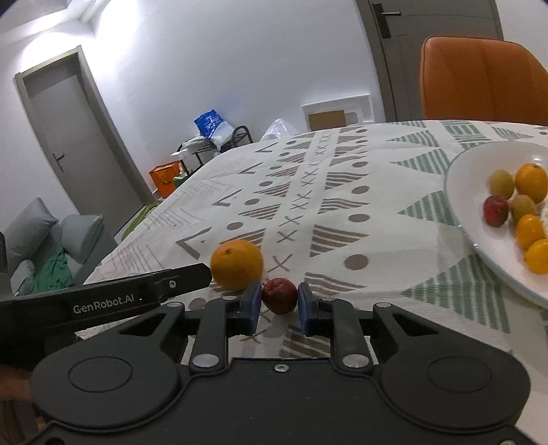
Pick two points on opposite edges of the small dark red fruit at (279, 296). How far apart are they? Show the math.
Real size ≈ 2.0 cm
Edges: (279, 277), (279, 315)
Size in the image = 315 - 277 = 38 px
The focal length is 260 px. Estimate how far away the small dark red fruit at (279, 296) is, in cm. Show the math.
Distance = focal length · real size / size in the image = 260 · 2.0 / 38 = 13.7 cm
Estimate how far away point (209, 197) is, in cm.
35.7
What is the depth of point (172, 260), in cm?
25.8
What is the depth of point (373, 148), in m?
0.315
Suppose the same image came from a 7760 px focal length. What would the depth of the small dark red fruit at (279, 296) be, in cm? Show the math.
Distance = focal length · real size / size in the image = 7760 · 2.0 / 38 = 408.4 cm
